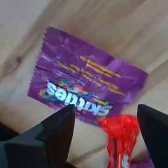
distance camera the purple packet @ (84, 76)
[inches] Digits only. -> 5
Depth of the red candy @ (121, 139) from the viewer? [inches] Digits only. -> 5
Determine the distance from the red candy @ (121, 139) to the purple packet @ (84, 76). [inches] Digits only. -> 3
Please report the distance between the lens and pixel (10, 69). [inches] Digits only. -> 5
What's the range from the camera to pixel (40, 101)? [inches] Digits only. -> 6
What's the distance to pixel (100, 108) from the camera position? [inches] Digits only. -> 5
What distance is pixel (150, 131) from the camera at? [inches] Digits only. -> 3
